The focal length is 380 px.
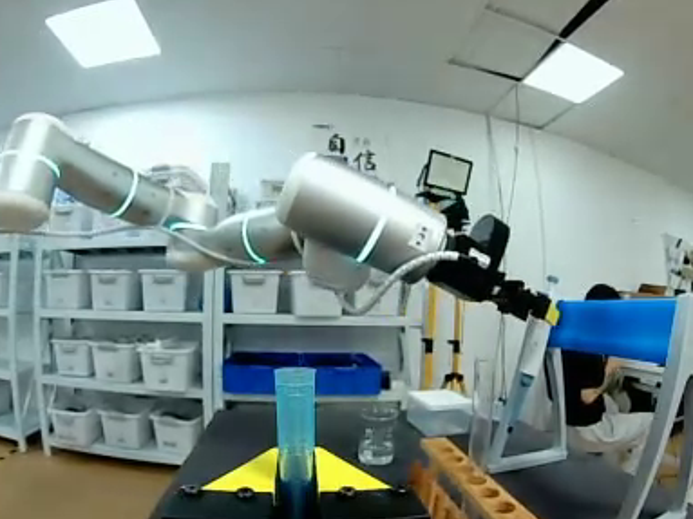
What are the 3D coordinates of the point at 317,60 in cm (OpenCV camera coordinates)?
(-15.6, -136.4, 235.2)

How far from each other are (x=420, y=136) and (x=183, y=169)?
1.76m

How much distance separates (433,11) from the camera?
1807mm

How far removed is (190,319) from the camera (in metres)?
1.92

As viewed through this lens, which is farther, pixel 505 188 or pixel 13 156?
pixel 505 188

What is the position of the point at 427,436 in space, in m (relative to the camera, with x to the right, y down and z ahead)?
(0.170, 0.342, 0.686)

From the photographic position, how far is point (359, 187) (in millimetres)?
424

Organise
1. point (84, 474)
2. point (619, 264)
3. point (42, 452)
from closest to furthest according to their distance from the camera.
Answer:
point (84, 474) → point (42, 452) → point (619, 264)

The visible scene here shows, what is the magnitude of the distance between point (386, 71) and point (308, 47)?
22.71 inches

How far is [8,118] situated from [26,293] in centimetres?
171.4

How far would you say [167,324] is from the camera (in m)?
2.32

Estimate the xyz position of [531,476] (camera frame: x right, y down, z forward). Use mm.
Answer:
(294, 313, 464)

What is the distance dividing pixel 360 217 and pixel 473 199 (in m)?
2.63

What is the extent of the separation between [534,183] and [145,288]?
9.913 feet

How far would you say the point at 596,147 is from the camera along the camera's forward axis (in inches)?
123.50

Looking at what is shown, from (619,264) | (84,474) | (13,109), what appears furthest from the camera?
(619,264)

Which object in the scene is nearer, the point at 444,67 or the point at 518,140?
the point at 444,67

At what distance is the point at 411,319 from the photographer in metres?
2.06

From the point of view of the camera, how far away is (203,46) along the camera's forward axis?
81.06 inches

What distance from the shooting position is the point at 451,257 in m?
0.43

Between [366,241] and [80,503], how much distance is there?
6.292 ft

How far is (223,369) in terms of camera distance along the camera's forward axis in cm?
187.0

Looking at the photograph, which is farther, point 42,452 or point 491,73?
point 491,73
